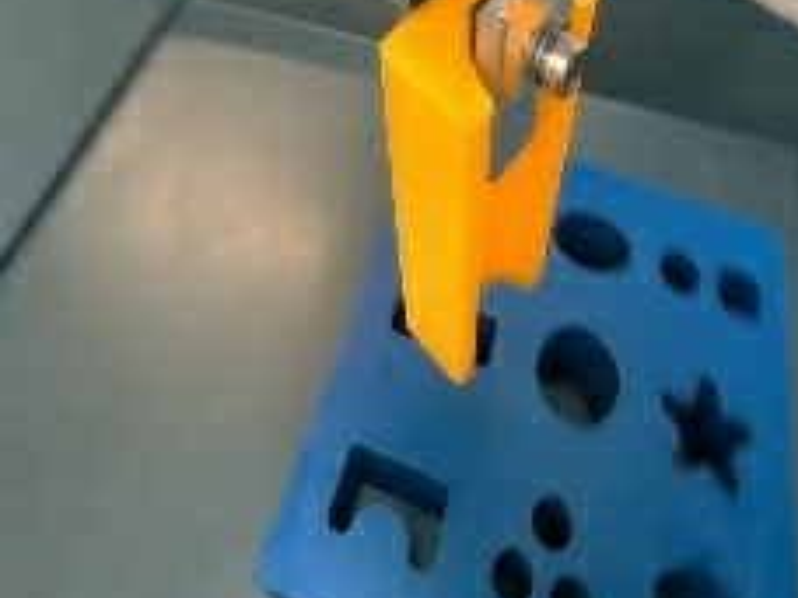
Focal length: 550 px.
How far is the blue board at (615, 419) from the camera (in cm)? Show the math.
True span: about 23.9 cm
Edge pixels: (316, 419), (789, 419)
Span in pixels = 789 - 316 = 473 px
Distance from the camera = focal length * true span / span in pixels = 550 * 23.9 / 473 = 27.8 cm
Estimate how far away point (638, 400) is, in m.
0.28
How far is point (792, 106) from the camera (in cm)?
40.8
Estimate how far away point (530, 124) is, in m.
0.14
